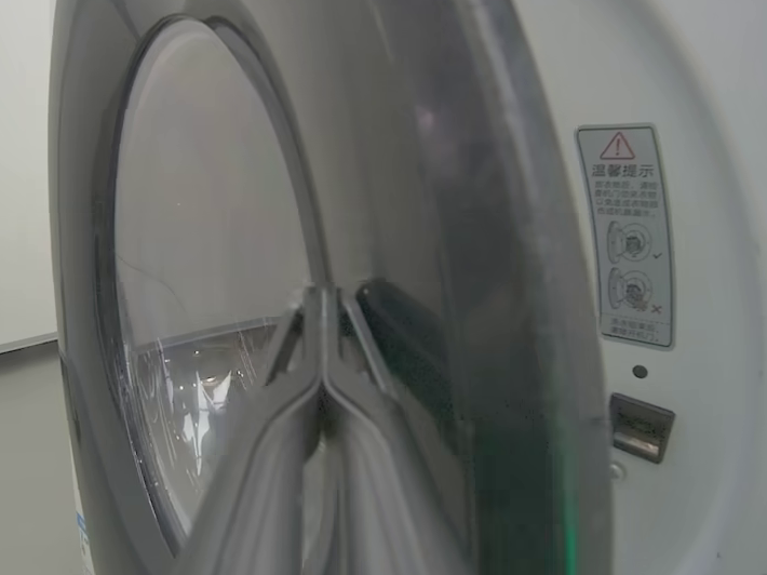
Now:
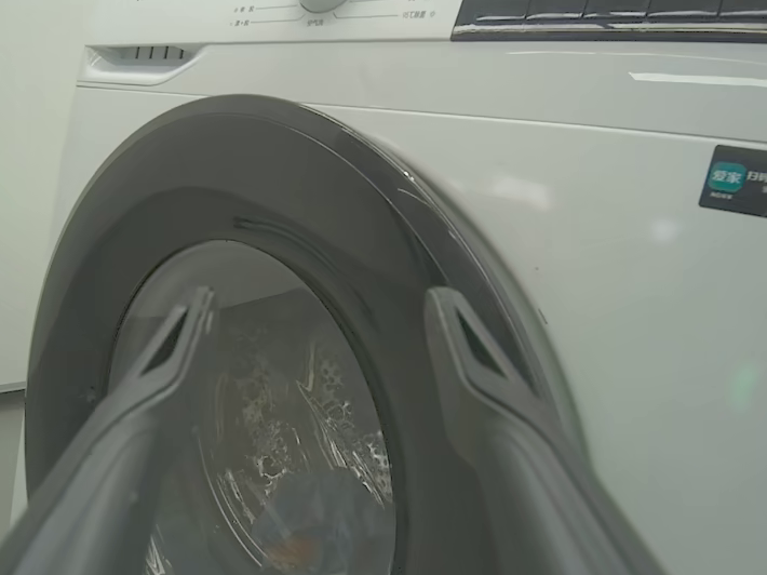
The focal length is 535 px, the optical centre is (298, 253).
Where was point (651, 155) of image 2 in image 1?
out of view
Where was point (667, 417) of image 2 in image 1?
out of view
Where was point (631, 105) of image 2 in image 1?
out of view
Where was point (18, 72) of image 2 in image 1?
[15, 1]
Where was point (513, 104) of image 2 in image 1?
out of view
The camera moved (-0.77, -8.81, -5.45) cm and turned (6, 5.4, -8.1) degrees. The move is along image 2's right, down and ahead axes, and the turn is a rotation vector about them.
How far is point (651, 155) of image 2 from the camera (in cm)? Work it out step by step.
Same point in image 1: out of view, so can't triangulate
Depth ≈ 18.6 cm
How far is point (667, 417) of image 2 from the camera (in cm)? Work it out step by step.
Same point in image 1: out of view, so can't triangulate
Depth ≈ 18.1 cm
